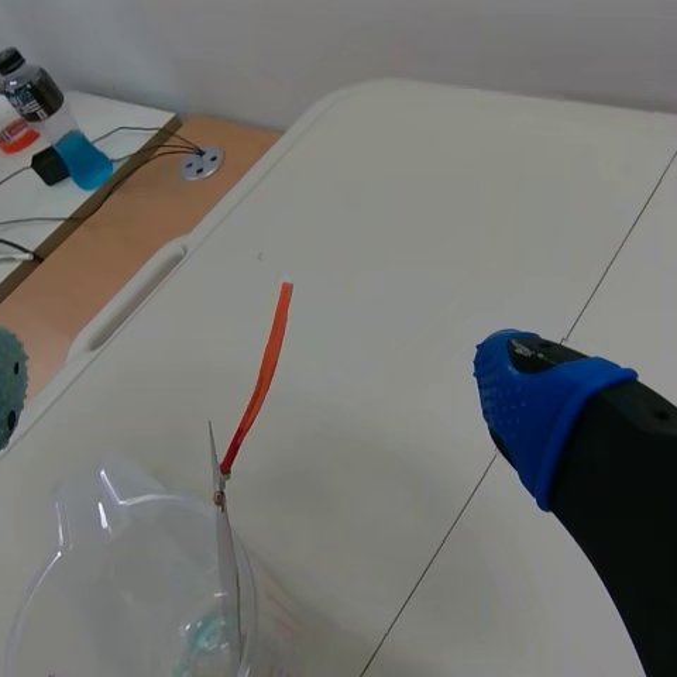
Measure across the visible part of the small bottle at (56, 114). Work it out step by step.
True size ≈ 5.8 cm
Edges: (37, 129), (67, 106)
Size in pixels = √((67 - 37)² + (129 - 106)²) = 38 px
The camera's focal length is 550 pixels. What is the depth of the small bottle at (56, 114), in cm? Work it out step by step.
Depth = focal length × true size / size in pixels = 550 × 5.8 / 38 = 83.9 cm
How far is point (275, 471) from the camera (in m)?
0.301
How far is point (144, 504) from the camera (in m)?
0.232
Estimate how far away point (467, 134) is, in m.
0.402
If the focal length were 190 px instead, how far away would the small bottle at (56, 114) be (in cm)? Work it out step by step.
Depth = focal length × true size / size in pixels = 190 × 5.8 / 38 = 29.0 cm
